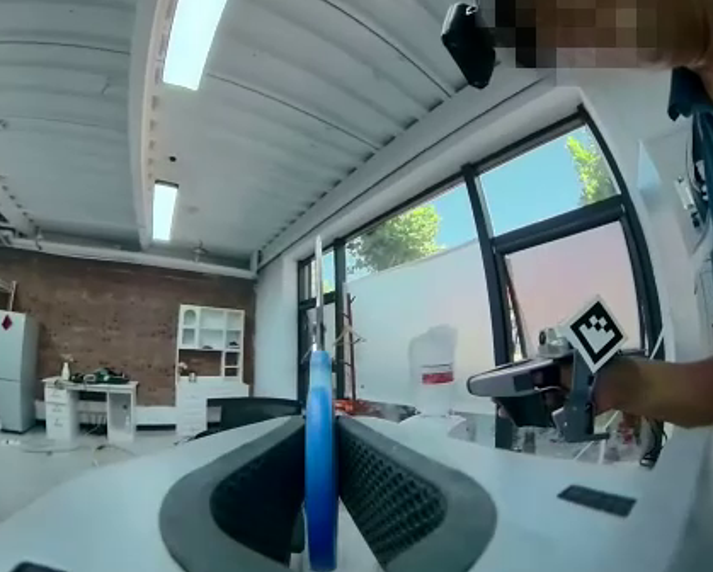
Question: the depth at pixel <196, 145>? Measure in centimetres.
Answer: 203.8 centimetres

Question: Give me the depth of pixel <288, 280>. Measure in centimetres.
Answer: 426.7 centimetres

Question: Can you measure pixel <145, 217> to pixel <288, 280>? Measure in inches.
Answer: 95.0 inches

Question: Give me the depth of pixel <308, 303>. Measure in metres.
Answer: 4.189 metres

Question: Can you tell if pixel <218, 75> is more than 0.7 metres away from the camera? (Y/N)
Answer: Y

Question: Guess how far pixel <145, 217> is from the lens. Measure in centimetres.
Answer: 268.4 centimetres

